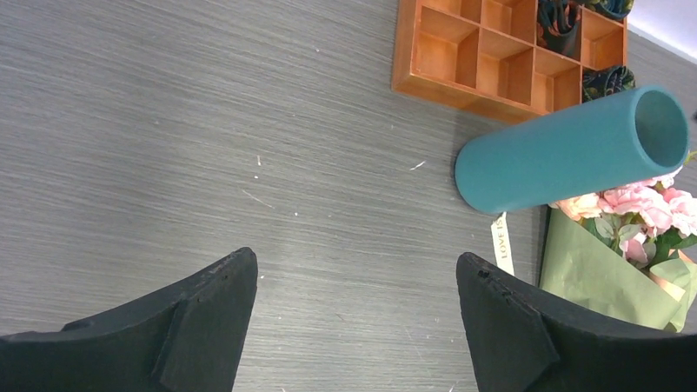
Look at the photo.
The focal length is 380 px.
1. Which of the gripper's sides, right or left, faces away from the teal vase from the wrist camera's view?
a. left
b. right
a
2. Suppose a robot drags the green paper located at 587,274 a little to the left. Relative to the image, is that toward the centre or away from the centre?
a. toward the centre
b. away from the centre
a
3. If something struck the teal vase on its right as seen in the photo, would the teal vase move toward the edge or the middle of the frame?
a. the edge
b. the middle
b
